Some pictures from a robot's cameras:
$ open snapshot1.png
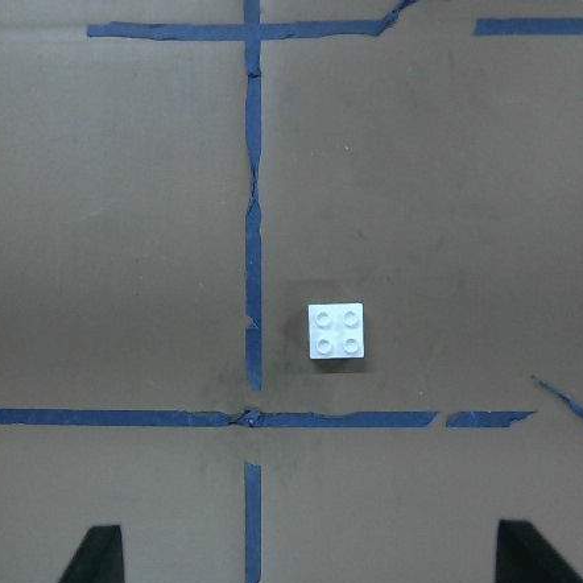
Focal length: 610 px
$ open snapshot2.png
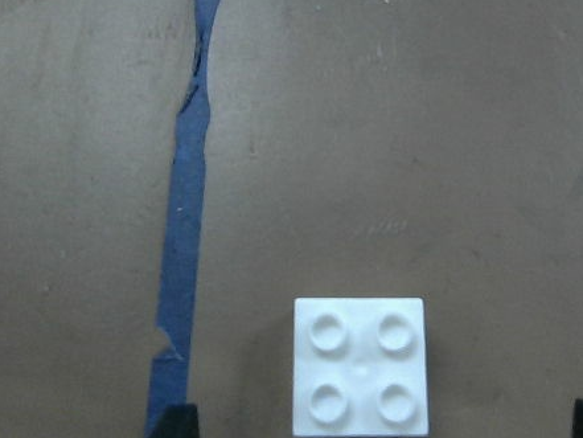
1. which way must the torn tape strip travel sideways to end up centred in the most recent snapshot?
Right
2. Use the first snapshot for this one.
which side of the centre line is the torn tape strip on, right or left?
Right
